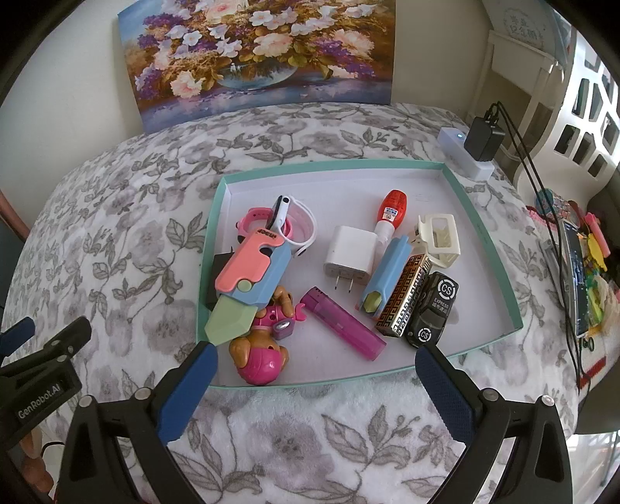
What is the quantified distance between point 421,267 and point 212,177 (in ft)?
0.968

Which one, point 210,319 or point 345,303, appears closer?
point 210,319

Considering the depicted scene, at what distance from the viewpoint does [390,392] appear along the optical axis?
174 millimetres

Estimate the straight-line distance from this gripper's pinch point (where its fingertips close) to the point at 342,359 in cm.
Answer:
7.2

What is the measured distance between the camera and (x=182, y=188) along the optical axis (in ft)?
0.976

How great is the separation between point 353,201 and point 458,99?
1.744 feet

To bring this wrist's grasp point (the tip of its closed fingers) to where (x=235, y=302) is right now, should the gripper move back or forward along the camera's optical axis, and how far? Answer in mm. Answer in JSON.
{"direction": "forward", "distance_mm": 32}

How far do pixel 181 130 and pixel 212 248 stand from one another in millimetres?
388

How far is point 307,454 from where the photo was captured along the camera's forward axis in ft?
0.496

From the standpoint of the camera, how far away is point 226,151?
0.333m

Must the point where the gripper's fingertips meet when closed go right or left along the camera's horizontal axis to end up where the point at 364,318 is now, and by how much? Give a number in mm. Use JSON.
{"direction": "right", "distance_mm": 43}

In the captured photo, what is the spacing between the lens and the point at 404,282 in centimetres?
19.8

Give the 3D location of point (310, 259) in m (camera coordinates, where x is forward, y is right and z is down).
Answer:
(0.231, -0.004, -0.013)

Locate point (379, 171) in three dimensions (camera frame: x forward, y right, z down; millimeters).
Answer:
(276, 84, -129)

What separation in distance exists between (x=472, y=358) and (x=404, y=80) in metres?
0.594

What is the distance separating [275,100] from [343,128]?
18.9 cm

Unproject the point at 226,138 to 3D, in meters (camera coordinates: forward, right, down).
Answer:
(0.354, -0.156, -0.238)

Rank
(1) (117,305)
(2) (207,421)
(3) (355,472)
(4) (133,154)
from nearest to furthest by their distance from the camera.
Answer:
(3) (355,472)
(2) (207,421)
(1) (117,305)
(4) (133,154)

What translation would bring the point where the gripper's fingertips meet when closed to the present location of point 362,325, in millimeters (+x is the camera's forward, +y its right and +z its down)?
(62, 39, 7)

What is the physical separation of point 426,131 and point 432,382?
449mm

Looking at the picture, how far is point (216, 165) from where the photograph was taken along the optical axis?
31.2cm

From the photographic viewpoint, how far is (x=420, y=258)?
0.204 metres

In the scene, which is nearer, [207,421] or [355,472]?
[355,472]

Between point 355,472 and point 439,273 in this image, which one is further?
point 439,273

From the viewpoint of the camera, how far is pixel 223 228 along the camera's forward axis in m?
0.251

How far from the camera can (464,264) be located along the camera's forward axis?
0.224 metres

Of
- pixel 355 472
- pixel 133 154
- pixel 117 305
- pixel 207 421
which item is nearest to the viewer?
pixel 355 472
